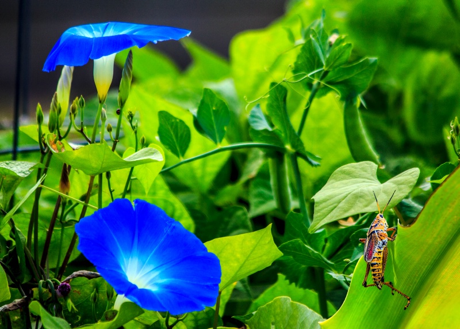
The large green leaf @ (103, 158) and the green seed pod @ (280, 181): which one is nearer to the camera?
large green leaf
Which has the bigger maximum extent, the sunlit leaf @ (358, 192) or the blue morning glory flower @ (105, 46)?
blue morning glory flower
How long is the eastern lubber grasshopper @ (379, 252) at its longest point, in inches? Digits only.
2.8
The thin green stem @ (226, 149) — how long is it, in inches? Digits only.
3.8
In the actual world, the thin green stem @ (226, 149) is how far from the eastern lubber grasshopper @ (379, 252), in inches? Digits only.
6.8
need distance the large green leaf @ (103, 158) to the green seed pod @ (280, 181)
Measure in inches. Digits only.
8.2
How wide does the green seed pod @ (280, 181) measure, in inches? Digits only.
0.6
